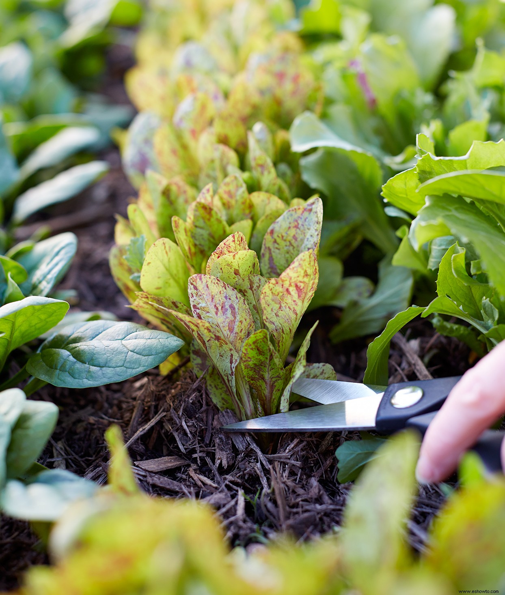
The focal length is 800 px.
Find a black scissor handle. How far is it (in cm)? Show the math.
Position in the image: (418, 407)
Edges: (376, 419), (460, 376)
Size in the image = √((460 - 376)² + (419 - 376)²) = 94 px
Real size ≈ 4.3 cm
Depth = focal length × real size / size in the image = 800 × 4.3 / 94 = 36.6 cm
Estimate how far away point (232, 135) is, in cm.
49.7
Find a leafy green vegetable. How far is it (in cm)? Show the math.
Position in the image: (100, 353)
Edges: (27, 364), (182, 341)
Size in the image = √((182 - 27)² + (364 - 341)²) = 157 px
Real size ≈ 7.8 cm
Depth = focal length × real size / size in the image = 800 × 7.8 / 157 = 39.7 cm
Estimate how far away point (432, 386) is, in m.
0.36
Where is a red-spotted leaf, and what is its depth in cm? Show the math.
Position in the image: (289, 299)
Edges: (281, 359), (306, 252)
Size in the image = √((306 - 281)² + (359 - 252)²) = 110 px
Real size ≈ 5.2 cm
Depth = focal length × real size / size in the image = 800 × 5.2 / 110 = 37.8 cm
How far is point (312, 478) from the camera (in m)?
0.39
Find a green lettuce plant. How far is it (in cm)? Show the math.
Position in the image: (236, 292)
Edges: (227, 178), (247, 417)
Size in the image = √((247 - 227)² + (417 - 178)²) = 240 px
Real size ≈ 12.1 cm
Depth = focal length × real size / size in the image = 800 × 12.1 / 240 = 40.3 cm
